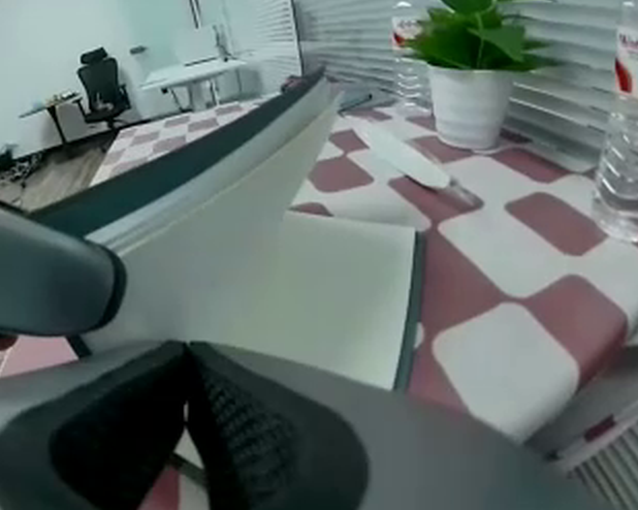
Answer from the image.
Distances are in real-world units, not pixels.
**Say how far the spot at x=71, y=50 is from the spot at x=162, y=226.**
I'd say 418.8 centimeters.

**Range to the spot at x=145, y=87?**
Maybe 133.4 centimeters.

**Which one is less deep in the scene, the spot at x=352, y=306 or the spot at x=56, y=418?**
The spot at x=56, y=418 is closer.

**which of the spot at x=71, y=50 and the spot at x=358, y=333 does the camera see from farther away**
It's the spot at x=71, y=50.

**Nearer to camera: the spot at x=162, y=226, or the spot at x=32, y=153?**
Going with the spot at x=162, y=226.

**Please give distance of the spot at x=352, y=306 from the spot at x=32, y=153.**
About 457.9 centimeters apart.

